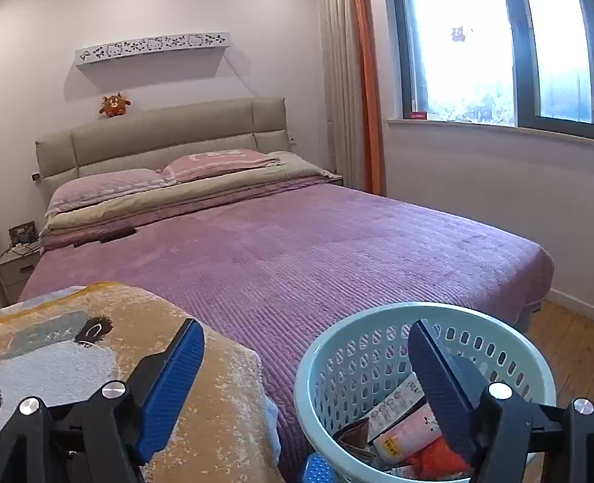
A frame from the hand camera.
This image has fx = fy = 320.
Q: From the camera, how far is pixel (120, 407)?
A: 71 mm
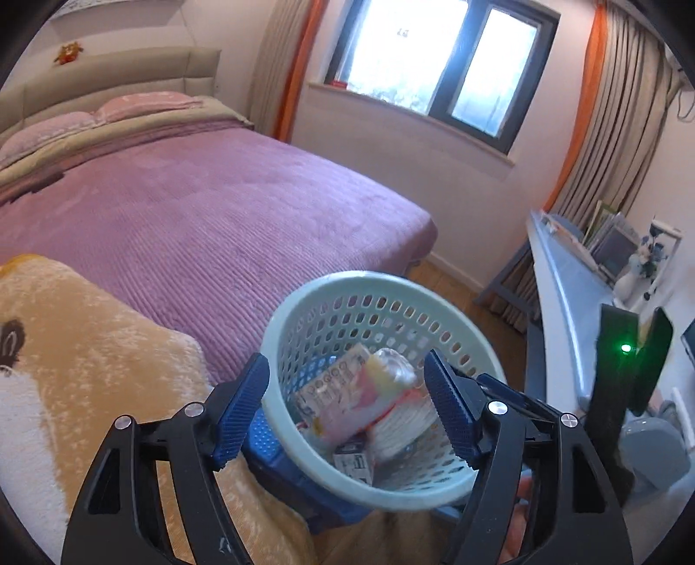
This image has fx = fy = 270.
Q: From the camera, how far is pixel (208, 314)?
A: 403 mm
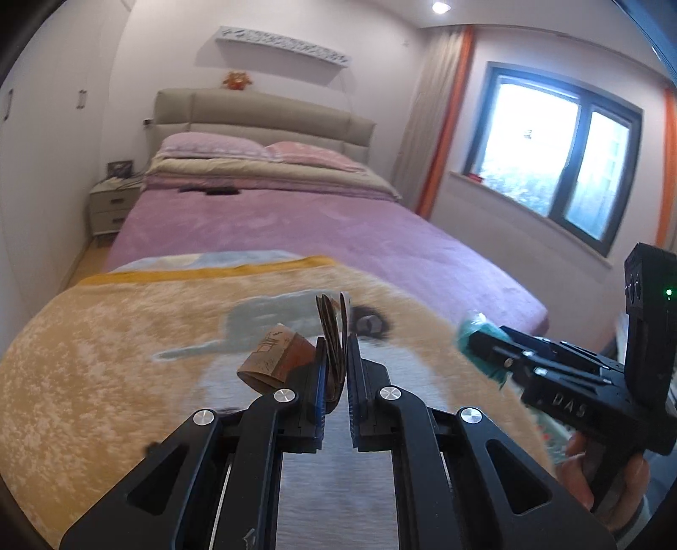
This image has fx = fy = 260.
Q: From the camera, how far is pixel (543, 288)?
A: 1492 mm
